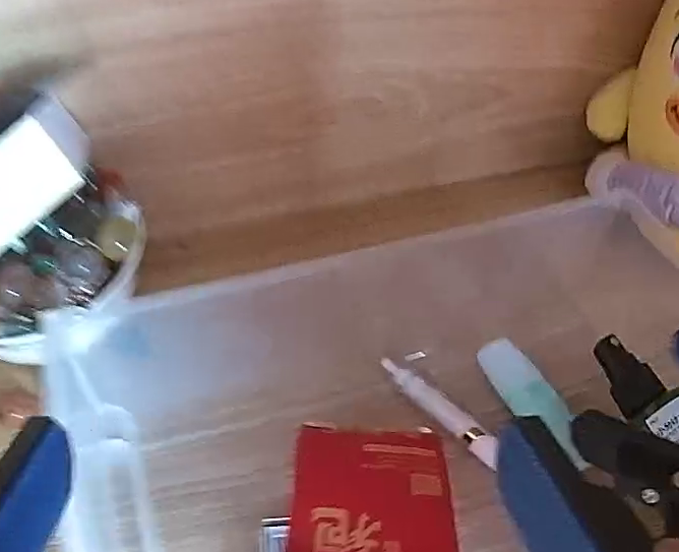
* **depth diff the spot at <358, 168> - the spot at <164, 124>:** 0.058 metres
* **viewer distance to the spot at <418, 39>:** 0.313 metres
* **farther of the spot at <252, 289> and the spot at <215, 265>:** the spot at <215, 265>
